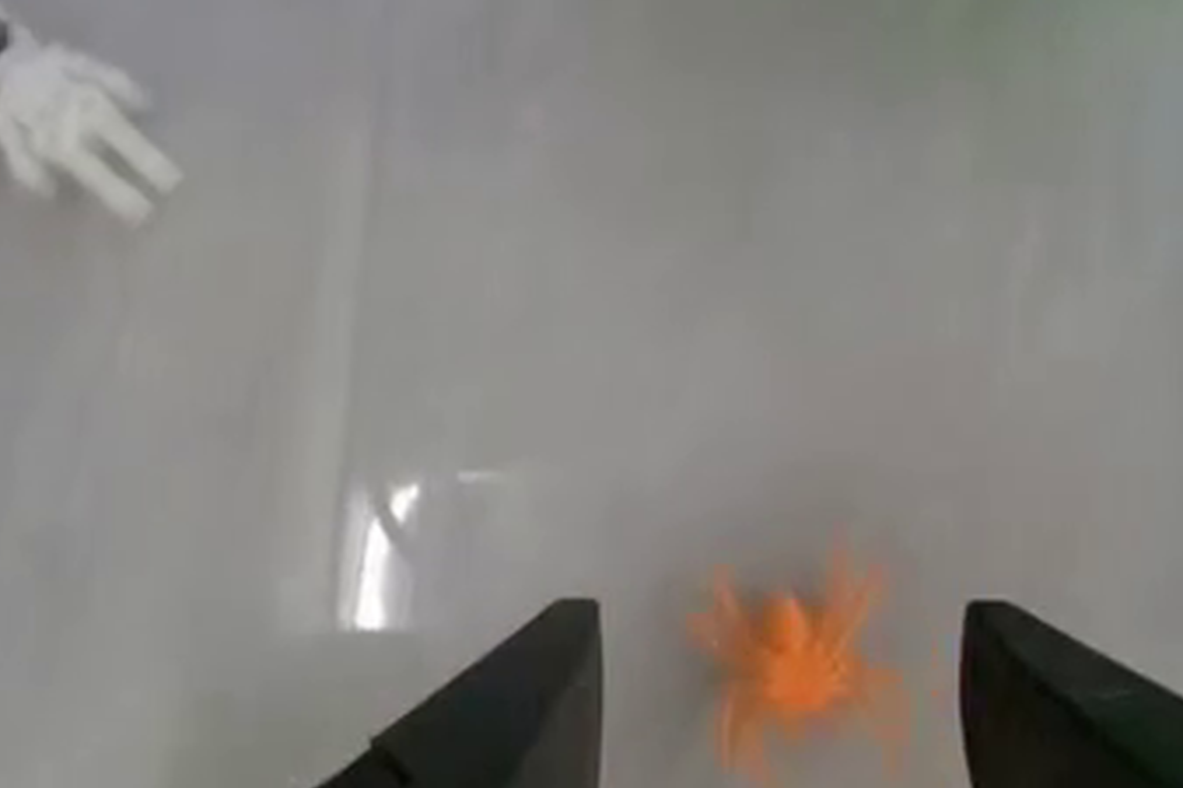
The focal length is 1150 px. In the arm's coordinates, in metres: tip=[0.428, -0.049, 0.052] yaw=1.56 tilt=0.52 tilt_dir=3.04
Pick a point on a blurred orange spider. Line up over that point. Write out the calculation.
Blurred orange spider: pixel (789, 663)
Going straight down, the gripper lands at: (759, 665)
Error right in the image ~ 0.004 m
Error up in the image ~ 0.000 m
Image right, in the arm's axes = (cos(yaw), sin(yaw)) = (cos(1.56), sin(1.56)) = (0.011, 1.000)
Image up, in the arm's axes = (-sin(yaw), cos(yaw)) = (-1.000, 0.011)
Move = error right * image right + error up * image up = 0.004 * (0.011, 1.000) + 0.000 * (-1.000, 0.011) = (0.000, 0.004) m
New position = tip + move = (0.428, -0.049) + (0.000, 0.004) = (0.428, -0.045) m
Distance to move = sqrt(0.000**2 + 0.004**2) = 0.004 m
Already lined up (within 0.02 m)? 0.004 < 0.02, so yes
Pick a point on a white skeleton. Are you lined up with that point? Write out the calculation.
White skeleton: pixel (36, 110)
Going straight down, the gripper lands at: (759, 665)
Error right in the image ~ -0.096 m
Error up in the image ~ 0.070 m
Image right, in the arm's axes = (cos(yaw), sin(yaw)) = (cos(1.56), sin(1.56)) = (0.011, 1.000)
Image up, in the arm's axes = (-sin(yaw), cos(yaw)) = (-1.000, 0.011)
Move = error right * image right + error up * image up = -0.096 * (0.011, 1.000) + 0.070 * (-1.000, 0.011) = (-0.071, -0.095) m
New position = tip + move = (0.428, -0.049) + (-0.071, -0.095) = (0.357, -0.144) m
Distance to move = sqrt((-0.071)**2 + (-0.095)**2) = 0.119 m
Lined up (within 0.02 m)? 0.119 >= 0.02, so no
